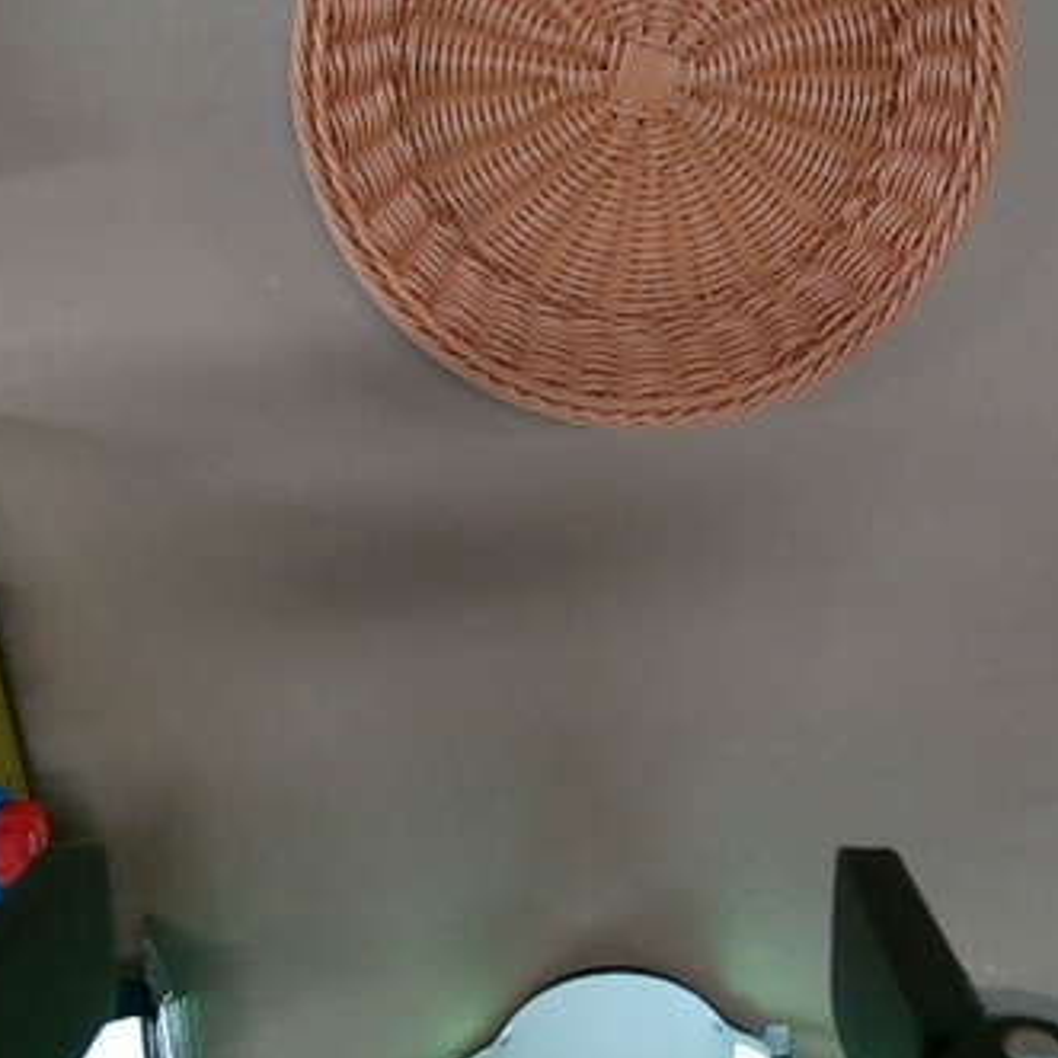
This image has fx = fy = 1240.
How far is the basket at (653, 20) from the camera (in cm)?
50.4
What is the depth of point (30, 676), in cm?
64.9
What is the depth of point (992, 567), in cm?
64.2
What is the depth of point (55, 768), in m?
0.669
